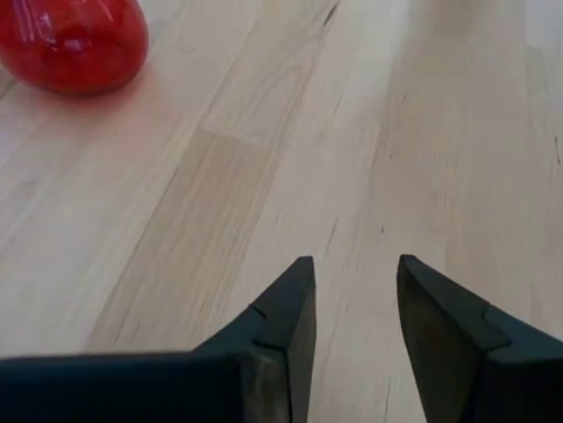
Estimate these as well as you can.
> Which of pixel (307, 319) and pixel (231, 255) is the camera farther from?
pixel (231, 255)
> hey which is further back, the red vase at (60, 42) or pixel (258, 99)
pixel (258, 99)
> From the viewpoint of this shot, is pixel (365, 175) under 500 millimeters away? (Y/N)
Y
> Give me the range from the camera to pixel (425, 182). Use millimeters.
203
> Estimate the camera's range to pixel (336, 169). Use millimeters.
202
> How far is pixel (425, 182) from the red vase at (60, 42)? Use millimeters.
190
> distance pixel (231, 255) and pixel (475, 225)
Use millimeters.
126
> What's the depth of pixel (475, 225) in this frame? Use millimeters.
194
